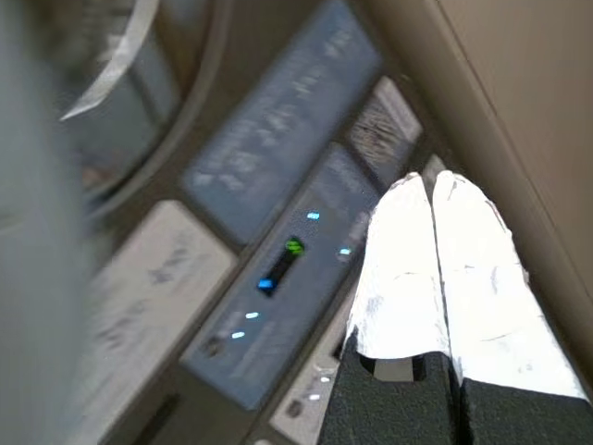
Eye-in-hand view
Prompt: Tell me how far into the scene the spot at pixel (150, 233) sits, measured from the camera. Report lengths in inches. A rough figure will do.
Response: 21 in

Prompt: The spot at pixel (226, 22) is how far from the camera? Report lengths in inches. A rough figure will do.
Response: 23 in

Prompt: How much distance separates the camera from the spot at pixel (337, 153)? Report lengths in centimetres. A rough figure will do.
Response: 67 cm

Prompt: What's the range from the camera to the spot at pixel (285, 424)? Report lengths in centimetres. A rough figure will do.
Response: 65 cm

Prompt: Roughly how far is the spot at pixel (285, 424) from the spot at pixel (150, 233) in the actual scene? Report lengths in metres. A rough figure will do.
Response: 0.26 m

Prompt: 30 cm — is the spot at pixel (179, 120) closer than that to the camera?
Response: No

